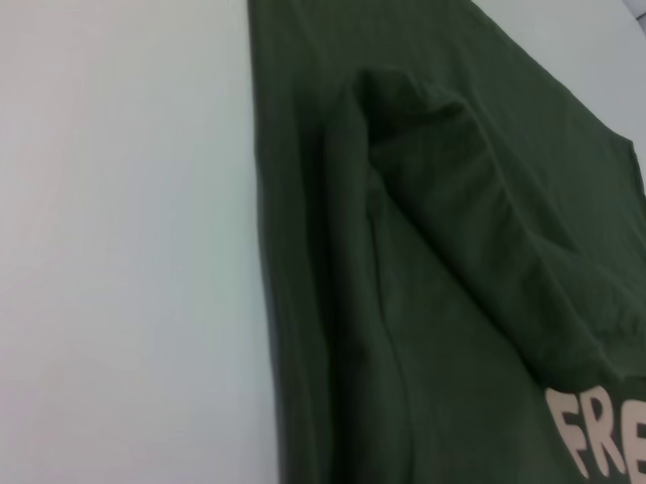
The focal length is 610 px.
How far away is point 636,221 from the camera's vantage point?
0.563 m

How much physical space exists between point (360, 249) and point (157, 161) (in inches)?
3.34

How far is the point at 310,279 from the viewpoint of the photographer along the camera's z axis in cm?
22.8

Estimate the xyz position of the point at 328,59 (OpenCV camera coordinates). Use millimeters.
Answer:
(6, -91, 302)

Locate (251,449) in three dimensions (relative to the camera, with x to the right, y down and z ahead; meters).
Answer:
(-0.019, 0.061, 0.186)

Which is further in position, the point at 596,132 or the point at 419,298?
the point at 596,132

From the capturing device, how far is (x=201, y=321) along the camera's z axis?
190 mm

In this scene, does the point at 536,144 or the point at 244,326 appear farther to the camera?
the point at 536,144

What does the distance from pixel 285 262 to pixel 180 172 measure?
0.159 feet

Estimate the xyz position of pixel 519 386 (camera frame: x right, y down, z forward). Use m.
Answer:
(0.098, 0.068, 0.298)

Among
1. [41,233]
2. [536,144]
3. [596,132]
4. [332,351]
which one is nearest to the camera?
[41,233]

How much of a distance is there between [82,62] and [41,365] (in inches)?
4.04

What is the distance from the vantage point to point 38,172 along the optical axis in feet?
0.574

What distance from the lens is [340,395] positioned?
0.708 ft

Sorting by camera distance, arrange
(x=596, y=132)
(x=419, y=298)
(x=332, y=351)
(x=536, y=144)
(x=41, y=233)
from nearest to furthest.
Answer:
1. (x=41, y=233)
2. (x=332, y=351)
3. (x=419, y=298)
4. (x=536, y=144)
5. (x=596, y=132)

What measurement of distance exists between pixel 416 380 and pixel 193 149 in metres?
0.124

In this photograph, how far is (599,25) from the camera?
83.9 centimetres

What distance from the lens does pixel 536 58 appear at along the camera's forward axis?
566 millimetres

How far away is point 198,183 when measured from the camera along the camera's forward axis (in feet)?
0.698

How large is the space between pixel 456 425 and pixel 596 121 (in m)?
0.455

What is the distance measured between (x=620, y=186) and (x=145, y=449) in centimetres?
53.1

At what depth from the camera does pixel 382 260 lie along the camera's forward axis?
0.260 meters
